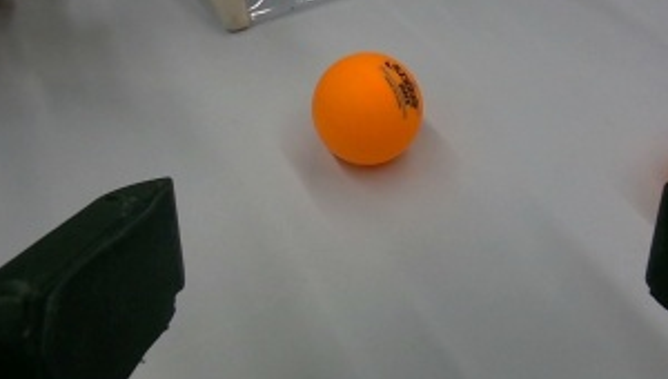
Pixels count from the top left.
camera range to the point at column 328, row 85 (mm):
166
the point at column 263, row 143 distance from lens (mm):
193
the point at column 575, row 275-the point at column 67, row 172 closer to camera:
point at column 575, row 275
the point at column 263, row 141 distance from viewpoint (mm):
193
depth to the point at column 170, row 141 (mm):
195
estimated depth of the point at column 248, row 92 (mm):
211
